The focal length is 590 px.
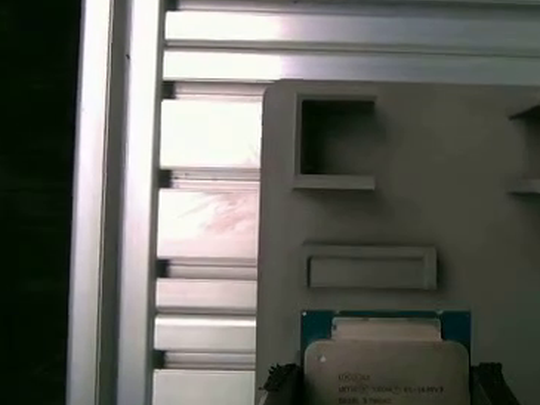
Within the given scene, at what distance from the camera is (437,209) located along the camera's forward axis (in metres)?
0.250

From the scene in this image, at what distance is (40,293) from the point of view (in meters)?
1.166

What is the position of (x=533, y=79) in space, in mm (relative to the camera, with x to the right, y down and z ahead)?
(119, -56, 249)

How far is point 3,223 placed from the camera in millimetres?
1170

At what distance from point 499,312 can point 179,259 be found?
0.468 feet

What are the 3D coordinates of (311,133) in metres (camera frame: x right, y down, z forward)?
(0.018, -0.030, 0.255)

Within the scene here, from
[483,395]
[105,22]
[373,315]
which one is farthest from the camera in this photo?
[105,22]

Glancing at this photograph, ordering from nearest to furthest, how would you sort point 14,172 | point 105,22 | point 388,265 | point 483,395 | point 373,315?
1. point 483,395
2. point 373,315
3. point 388,265
4. point 105,22
5. point 14,172

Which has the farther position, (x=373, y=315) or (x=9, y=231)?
(x=9, y=231)

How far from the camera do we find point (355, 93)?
21.5cm

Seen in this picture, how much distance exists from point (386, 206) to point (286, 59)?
7.9 centimetres

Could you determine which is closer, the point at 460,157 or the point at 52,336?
the point at 460,157

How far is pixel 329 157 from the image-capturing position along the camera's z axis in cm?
25.5

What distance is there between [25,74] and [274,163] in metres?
1.029

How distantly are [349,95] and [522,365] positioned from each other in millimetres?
141

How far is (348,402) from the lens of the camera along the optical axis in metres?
0.154

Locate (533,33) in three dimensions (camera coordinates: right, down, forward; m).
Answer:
(0.119, -0.077, 0.249)

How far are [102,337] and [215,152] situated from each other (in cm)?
9.5

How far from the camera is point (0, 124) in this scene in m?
1.162

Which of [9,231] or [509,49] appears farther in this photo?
[9,231]

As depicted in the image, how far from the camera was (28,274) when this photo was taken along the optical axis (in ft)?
3.830

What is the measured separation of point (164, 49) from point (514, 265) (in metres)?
0.182

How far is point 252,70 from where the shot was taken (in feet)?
0.864
